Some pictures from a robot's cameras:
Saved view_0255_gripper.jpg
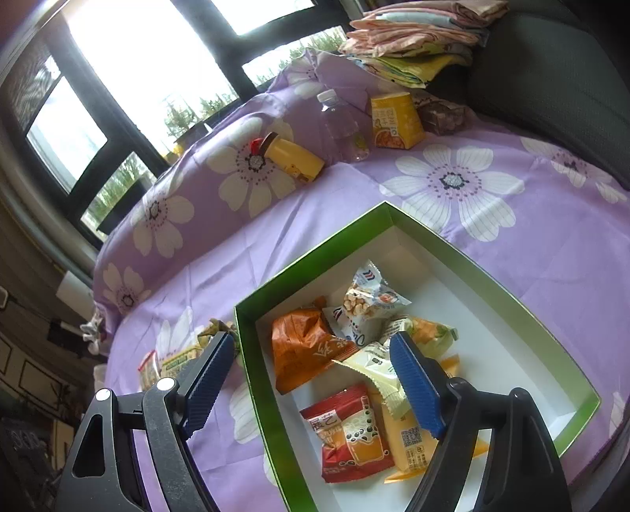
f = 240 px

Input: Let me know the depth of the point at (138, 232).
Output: 55.0cm
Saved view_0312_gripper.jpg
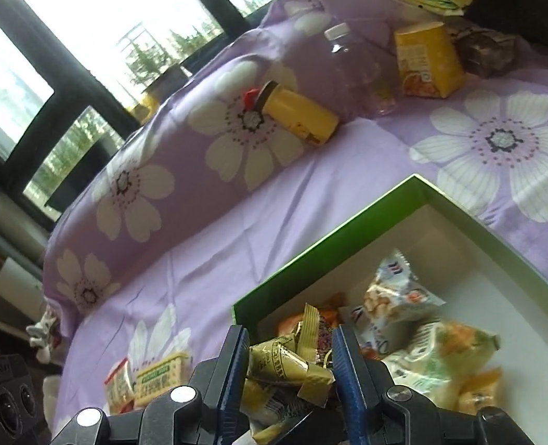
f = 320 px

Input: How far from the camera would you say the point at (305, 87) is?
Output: 53.3cm
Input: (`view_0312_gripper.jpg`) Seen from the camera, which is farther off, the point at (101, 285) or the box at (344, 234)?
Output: the point at (101, 285)
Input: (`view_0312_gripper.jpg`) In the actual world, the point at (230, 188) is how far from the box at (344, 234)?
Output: 38.1cm
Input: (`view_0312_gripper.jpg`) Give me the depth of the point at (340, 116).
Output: 53.1cm
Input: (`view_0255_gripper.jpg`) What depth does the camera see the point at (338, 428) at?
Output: 17.8cm
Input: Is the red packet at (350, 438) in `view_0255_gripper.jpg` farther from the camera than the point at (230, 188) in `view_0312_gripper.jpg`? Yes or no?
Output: no
